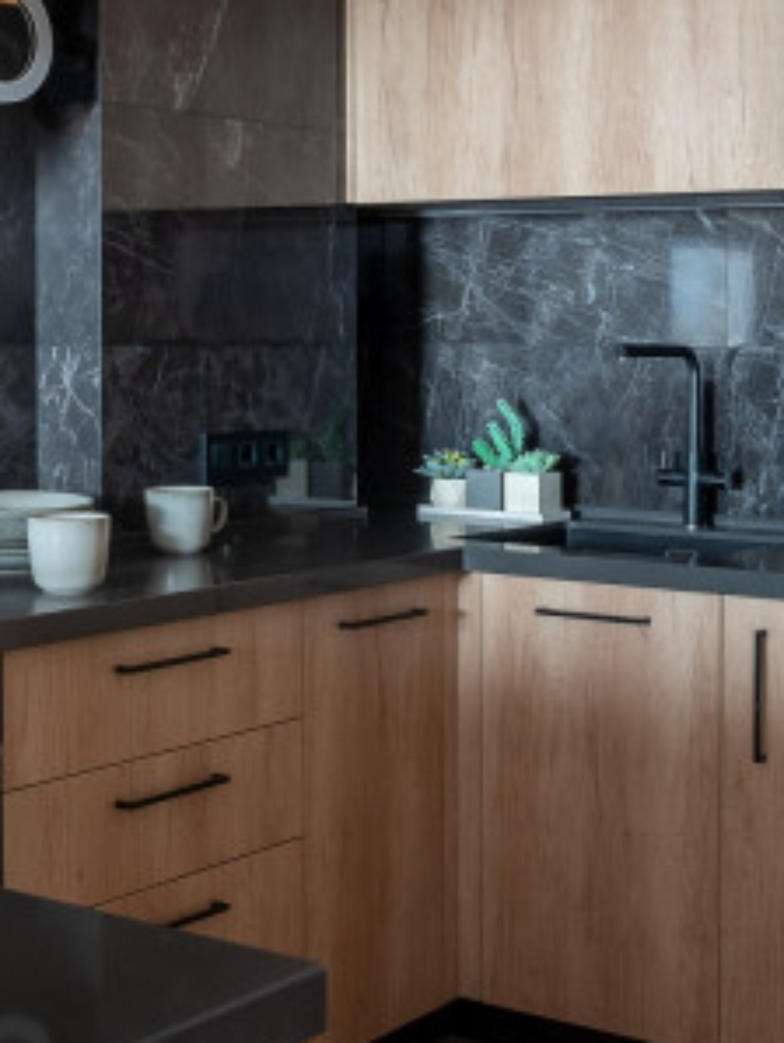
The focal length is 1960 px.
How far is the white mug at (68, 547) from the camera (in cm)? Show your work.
Edges: (67, 510), (67, 596)
Actual size ~ 12.0 cm
Size in pixels = 596 - 510 = 86 px
Depth = focal length * actual size / size in pixels = 1960 * 12.0 / 86 = 273.5 cm
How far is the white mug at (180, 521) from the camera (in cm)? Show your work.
Edges: (143, 516), (227, 516)
Actual size ~ 13.7 cm
Size in pixels = 227 - 143 = 84 px
Depth = focal length * actual size / size in pixels = 1960 * 13.7 / 84 = 319.7 cm
